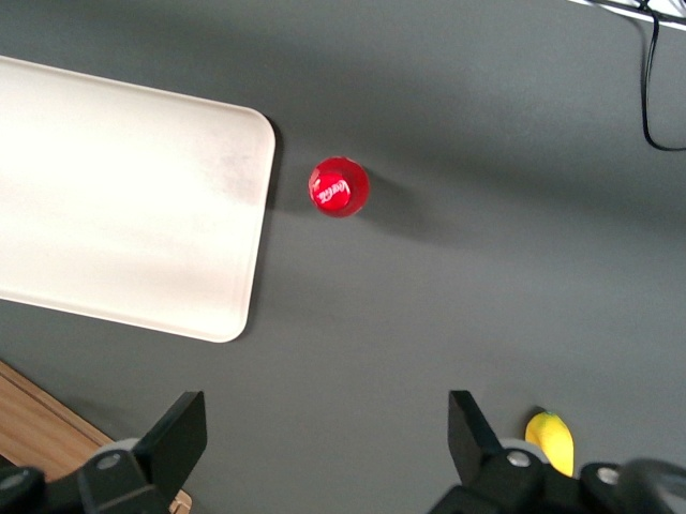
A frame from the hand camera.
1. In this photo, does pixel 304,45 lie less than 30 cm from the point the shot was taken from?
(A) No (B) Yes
(A) No
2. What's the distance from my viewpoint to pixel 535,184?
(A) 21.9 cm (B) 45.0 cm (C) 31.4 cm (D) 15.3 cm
(B) 45.0 cm
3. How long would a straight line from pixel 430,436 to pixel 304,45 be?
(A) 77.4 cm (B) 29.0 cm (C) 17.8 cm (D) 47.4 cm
(D) 47.4 cm
